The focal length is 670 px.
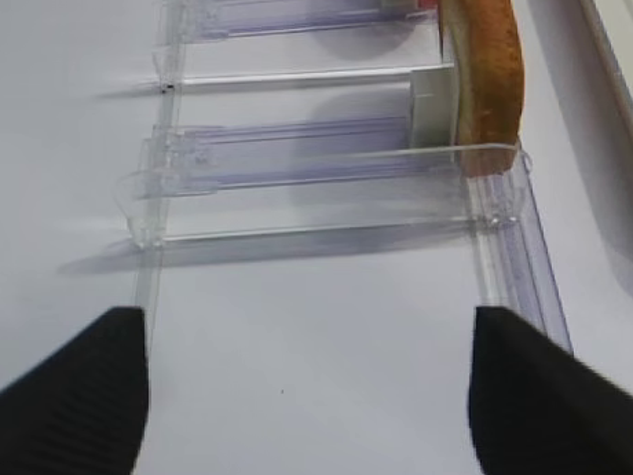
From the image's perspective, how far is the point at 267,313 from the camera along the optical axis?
30.6cm

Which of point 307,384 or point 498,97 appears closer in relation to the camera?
point 498,97

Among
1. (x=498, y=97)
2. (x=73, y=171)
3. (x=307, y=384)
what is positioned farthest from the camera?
(x=73, y=171)

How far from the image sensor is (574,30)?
379 mm

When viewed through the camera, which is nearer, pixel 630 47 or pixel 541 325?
pixel 541 325

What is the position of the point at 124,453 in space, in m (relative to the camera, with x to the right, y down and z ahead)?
(-0.030, 0.034, 0.109)

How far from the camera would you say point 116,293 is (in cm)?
31.7

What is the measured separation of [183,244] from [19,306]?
0.263ft

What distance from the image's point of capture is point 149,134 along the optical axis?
36.6 cm

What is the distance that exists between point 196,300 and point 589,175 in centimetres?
19.8

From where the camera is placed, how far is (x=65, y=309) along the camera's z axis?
1.033ft

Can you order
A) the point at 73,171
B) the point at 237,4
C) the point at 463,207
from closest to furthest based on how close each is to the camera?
the point at 463,207
the point at 73,171
the point at 237,4

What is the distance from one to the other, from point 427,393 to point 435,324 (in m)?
0.03

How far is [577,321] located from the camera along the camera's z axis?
292 millimetres

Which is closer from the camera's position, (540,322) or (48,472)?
(48,472)

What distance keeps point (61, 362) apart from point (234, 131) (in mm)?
278

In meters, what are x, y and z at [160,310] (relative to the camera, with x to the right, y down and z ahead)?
(-0.072, 0.033, 0.311)

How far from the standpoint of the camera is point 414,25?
0.39 m

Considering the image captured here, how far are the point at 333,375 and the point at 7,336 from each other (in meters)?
0.15

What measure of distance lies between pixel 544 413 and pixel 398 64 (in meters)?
0.31

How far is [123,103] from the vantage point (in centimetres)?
37.9

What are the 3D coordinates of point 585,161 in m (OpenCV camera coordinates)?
(0.132, -0.037, 0.333)

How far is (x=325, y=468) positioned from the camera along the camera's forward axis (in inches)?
10.61
